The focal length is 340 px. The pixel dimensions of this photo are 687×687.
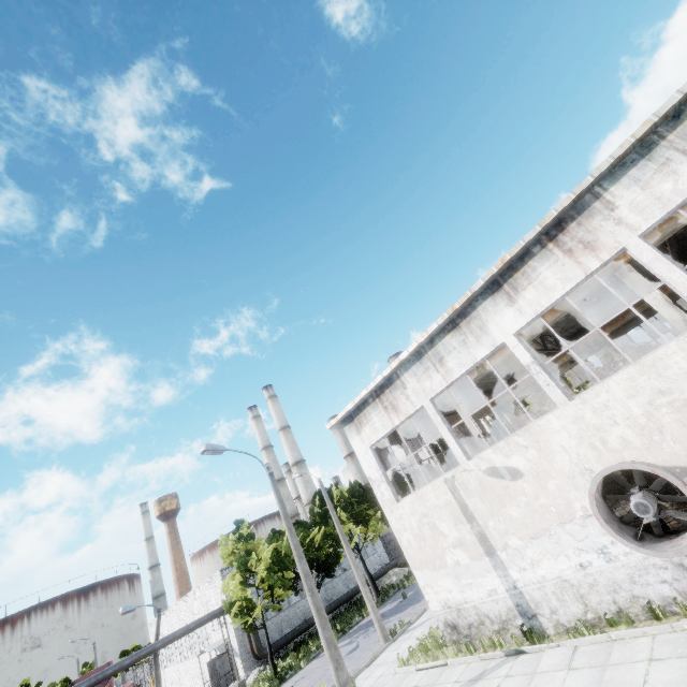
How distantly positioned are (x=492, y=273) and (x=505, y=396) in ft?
58.5

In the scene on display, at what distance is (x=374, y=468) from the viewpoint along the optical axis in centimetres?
1581

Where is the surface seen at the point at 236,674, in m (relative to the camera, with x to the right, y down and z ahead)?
(-8.50, 26.35, 27.33)

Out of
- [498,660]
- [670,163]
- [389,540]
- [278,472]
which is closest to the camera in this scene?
[670,163]

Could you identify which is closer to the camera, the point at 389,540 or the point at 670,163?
the point at 670,163

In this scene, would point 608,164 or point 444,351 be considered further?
point 444,351

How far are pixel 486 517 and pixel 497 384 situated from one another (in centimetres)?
1891

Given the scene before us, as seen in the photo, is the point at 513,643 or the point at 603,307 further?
the point at 603,307

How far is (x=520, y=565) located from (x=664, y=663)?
4046mm

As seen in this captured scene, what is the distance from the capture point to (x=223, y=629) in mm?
29047

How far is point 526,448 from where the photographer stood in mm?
11148

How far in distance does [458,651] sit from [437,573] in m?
2.58

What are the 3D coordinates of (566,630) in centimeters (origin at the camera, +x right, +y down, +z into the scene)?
(668, 861, 1030)

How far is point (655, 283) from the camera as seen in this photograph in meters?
22.6

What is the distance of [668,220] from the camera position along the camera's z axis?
10914mm

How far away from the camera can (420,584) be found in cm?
1398

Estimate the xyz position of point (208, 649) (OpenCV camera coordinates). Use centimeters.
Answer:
(-1088, 2474, 2773)

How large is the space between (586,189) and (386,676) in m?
19.3

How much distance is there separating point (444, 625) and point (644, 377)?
1146cm

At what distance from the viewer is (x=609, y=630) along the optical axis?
9.44 metres

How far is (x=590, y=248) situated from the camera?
9.97 metres

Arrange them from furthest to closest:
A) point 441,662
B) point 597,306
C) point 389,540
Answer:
point 389,540 > point 597,306 > point 441,662

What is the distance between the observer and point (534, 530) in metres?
11.0
